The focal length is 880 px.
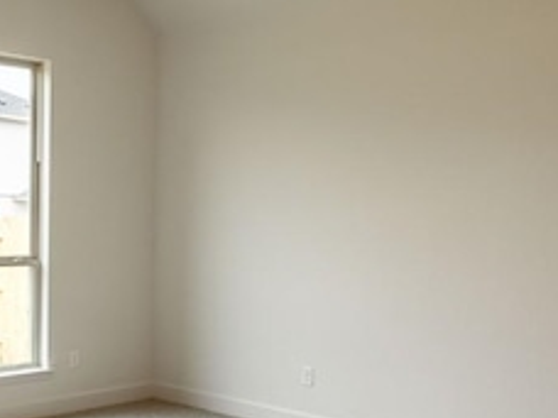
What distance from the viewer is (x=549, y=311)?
4.61 m

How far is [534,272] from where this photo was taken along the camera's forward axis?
15.3ft

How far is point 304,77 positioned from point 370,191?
83 cm

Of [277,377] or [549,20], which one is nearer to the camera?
[549,20]

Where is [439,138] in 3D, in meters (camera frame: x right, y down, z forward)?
(0.82, -0.38, 4.96)

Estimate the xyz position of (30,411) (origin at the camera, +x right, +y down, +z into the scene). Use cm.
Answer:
(-153, 127, 525)

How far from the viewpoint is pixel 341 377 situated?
5.26 m

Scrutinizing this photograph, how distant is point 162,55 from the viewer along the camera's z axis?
6.12m

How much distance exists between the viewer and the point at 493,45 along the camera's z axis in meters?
4.78

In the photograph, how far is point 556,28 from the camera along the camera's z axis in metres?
4.60

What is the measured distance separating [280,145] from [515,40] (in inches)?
58.5

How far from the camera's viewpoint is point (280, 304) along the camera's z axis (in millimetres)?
5521

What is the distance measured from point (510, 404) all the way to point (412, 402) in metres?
0.52

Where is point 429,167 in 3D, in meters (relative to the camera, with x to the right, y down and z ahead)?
(0.78, -0.22, 4.99)

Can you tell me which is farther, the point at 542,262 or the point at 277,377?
the point at 277,377

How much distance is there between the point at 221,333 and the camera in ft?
19.0

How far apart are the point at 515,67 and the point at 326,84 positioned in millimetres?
1089

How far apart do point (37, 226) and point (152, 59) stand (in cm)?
148

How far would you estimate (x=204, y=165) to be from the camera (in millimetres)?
5897

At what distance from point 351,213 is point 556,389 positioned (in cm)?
140
